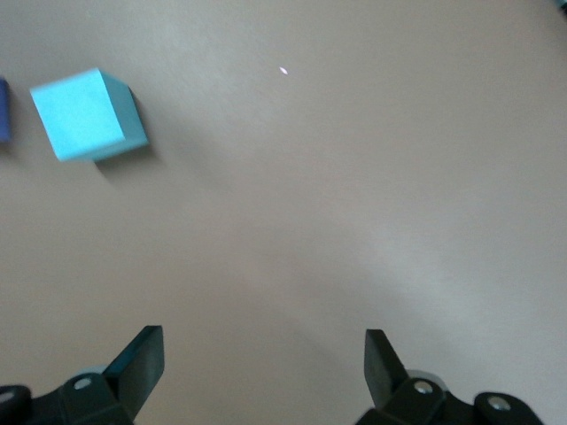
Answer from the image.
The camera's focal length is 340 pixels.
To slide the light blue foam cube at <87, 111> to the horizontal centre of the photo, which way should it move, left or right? right
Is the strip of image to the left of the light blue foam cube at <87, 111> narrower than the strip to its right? yes
